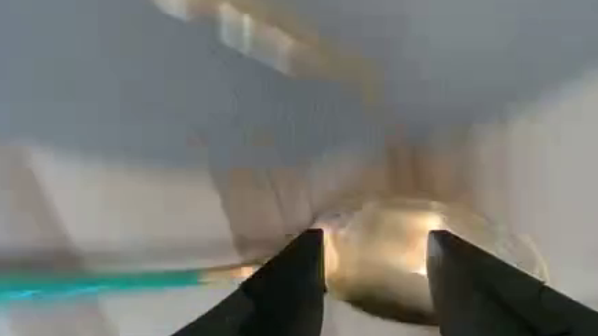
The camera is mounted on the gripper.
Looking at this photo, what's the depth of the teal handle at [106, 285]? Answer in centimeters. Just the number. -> 13.9
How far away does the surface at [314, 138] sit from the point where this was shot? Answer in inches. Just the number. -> 4.9
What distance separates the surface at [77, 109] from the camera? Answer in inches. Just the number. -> 4.9
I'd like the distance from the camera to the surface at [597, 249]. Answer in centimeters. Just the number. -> 13.3
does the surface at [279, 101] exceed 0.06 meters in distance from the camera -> yes
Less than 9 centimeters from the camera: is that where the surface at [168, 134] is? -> no
